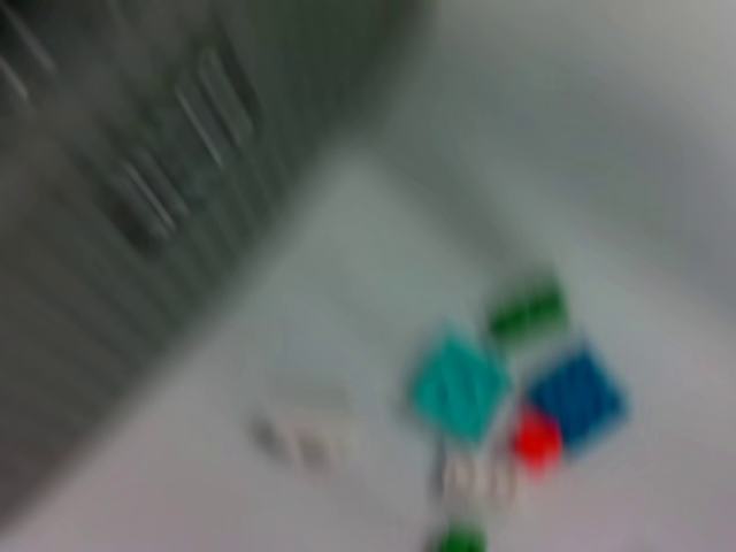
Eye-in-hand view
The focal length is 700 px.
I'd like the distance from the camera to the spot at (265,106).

around 222 mm

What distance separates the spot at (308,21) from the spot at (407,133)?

around 120 mm

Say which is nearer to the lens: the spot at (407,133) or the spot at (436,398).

the spot at (436,398)

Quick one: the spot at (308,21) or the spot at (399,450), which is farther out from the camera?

the spot at (399,450)

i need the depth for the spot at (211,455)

around 288 mm

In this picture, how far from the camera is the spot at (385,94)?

around 311 mm

